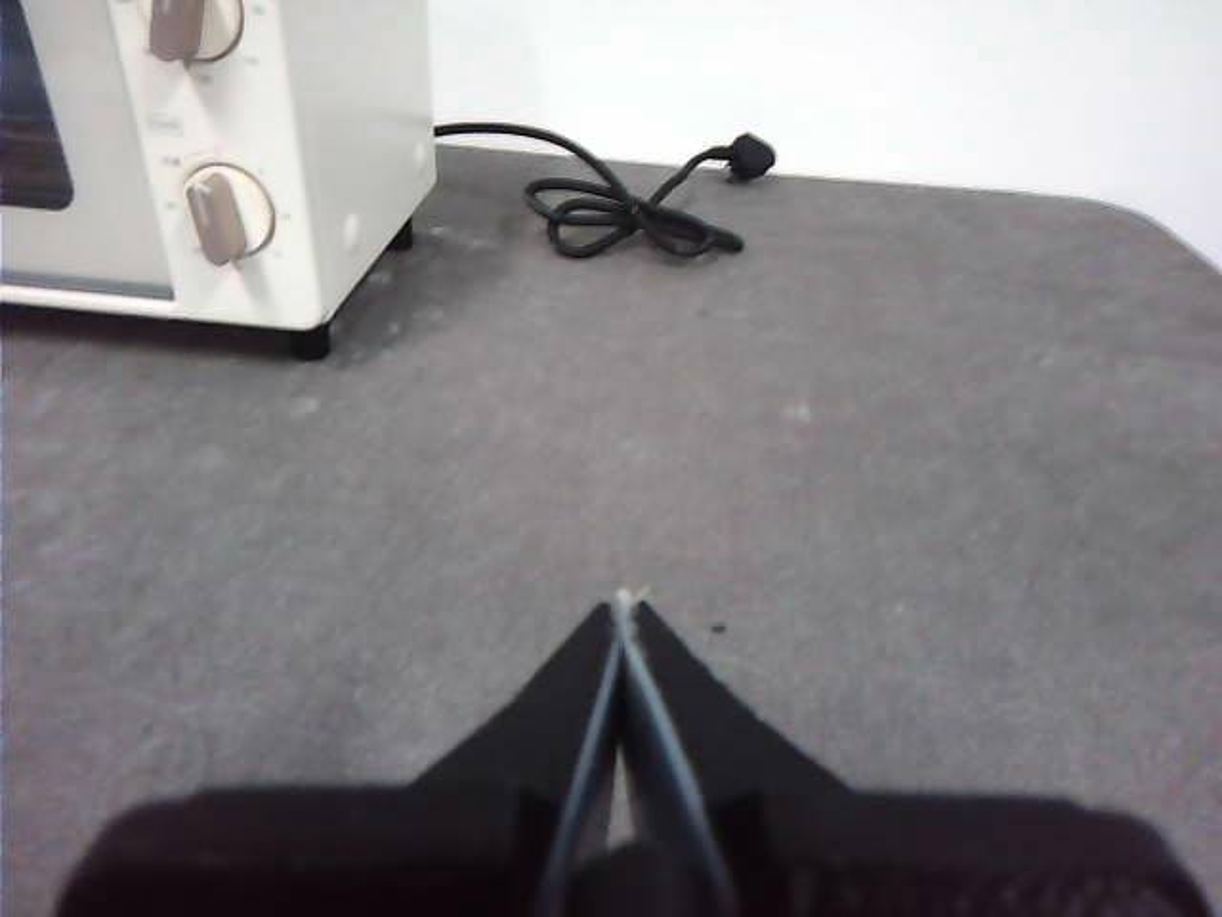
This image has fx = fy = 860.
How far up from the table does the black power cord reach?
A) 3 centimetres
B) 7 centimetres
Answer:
A)
